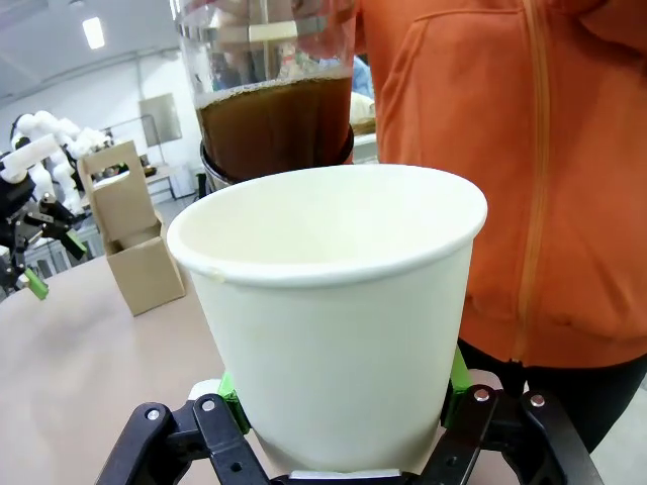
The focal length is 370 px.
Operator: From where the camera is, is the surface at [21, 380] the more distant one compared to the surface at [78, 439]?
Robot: yes
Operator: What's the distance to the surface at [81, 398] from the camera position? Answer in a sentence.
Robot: The surface at [81, 398] sits about 30.4 cm away.
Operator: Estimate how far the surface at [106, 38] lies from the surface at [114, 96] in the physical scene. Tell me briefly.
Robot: Somewhere around 160.1 cm.
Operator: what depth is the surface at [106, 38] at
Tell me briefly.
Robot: Estimated at 365.2 cm.
